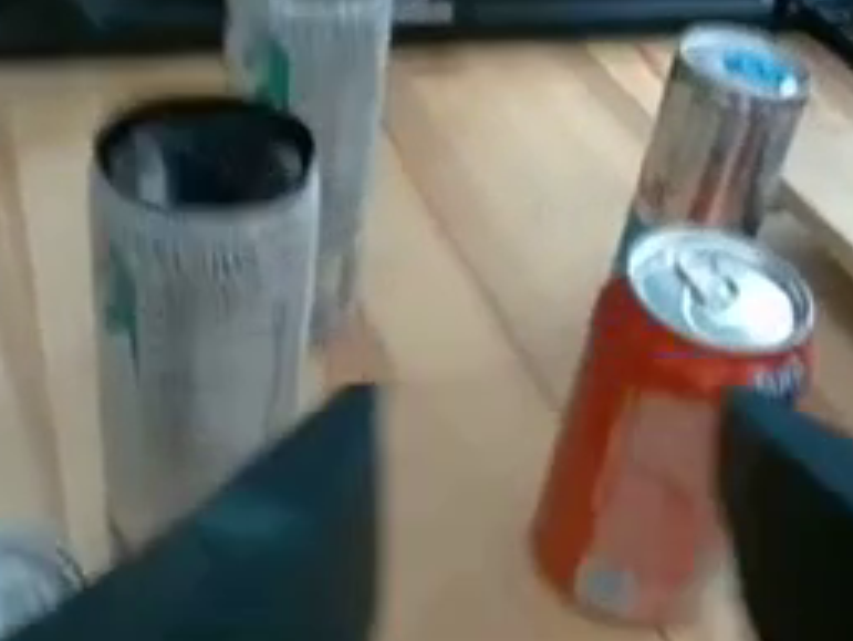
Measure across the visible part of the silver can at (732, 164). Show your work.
Physical span: about 5.0 cm
Endpoints: (652, 140), (779, 179)
Span in the image = sqrt((779 - 652)^2 + (179 - 140)^2) = 133 px
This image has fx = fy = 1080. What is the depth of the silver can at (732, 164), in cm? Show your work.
Depth = focal length * physical span / span in the image = 1080 * 5.0 / 133 = 40.6 cm
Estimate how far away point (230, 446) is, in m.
0.288
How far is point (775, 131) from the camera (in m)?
0.397
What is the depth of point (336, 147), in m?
0.385
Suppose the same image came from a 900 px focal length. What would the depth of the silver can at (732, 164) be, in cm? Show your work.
Depth = focal length * physical span / span in the image = 900 * 5.0 / 133 = 33.8 cm
